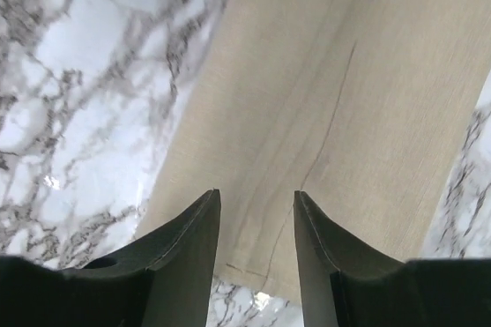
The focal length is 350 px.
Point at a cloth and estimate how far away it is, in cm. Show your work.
Pixel: (353, 50)
Opposite edges: (204, 64), (456, 153)
Size in pixels = sqrt((456 - 204)**2 + (153 - 64)**2) = 267 px
Actual size ~ 17.7 cm
Distance from the camera = focal length * actual size / size in pixels = 350 * 17.7 / 267 = 23.2 cm
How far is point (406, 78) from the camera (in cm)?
22.5
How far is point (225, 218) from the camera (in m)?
0.222
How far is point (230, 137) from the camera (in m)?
0.216
